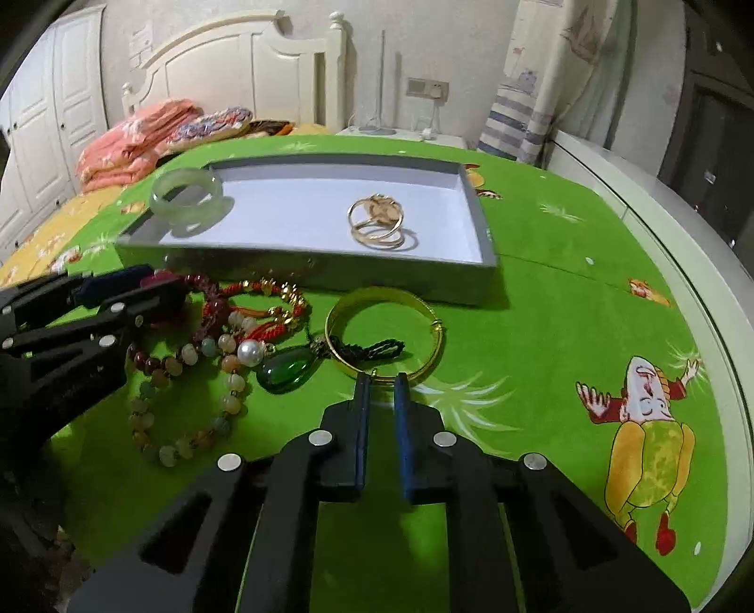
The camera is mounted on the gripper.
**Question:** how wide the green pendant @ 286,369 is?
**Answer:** 0.020 meters

